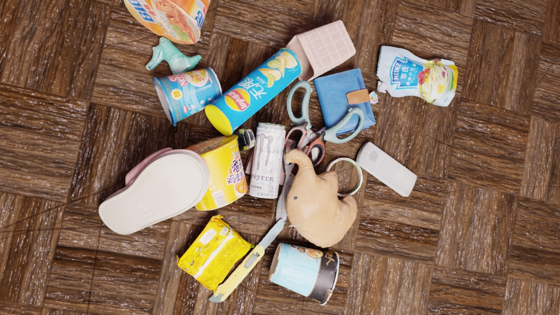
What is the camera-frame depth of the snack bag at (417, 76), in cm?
91.6
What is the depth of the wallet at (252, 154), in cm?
84.6
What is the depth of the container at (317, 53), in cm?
84.4
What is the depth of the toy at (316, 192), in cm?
80.2
